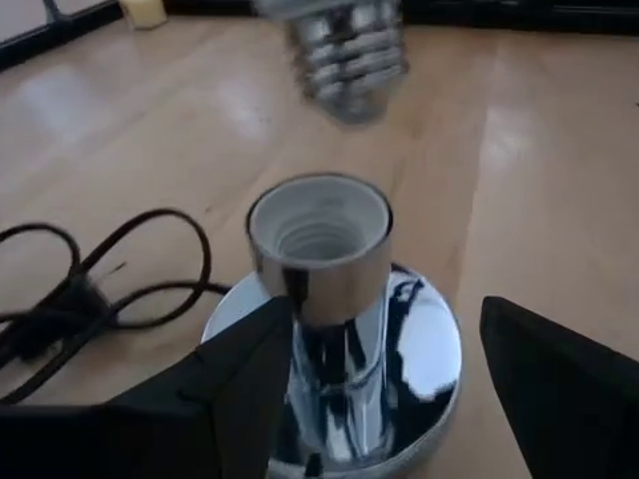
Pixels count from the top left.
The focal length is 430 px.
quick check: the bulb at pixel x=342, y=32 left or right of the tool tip left
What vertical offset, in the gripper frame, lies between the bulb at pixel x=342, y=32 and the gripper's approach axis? 6.6 cm up
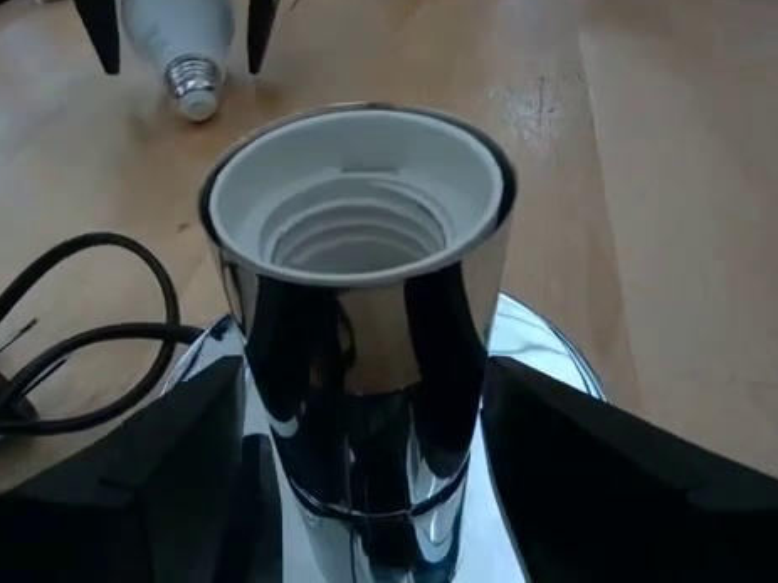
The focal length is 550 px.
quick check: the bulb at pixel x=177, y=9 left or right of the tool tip left
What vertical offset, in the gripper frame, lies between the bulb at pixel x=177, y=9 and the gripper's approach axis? 9.3 cm up
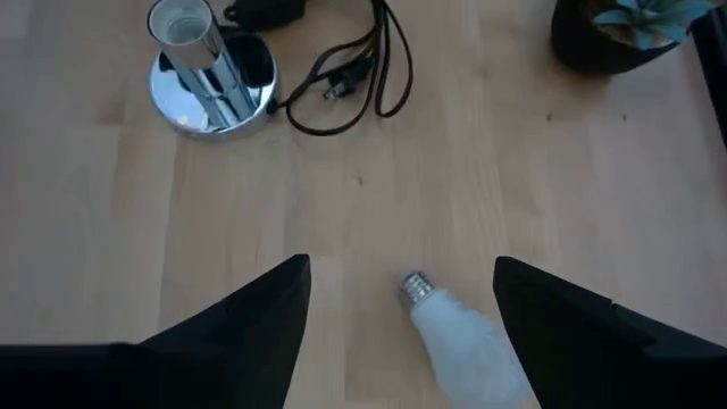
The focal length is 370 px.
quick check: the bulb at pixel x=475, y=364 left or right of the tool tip right
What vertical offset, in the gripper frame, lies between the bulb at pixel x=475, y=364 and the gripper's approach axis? 10.4 cm down
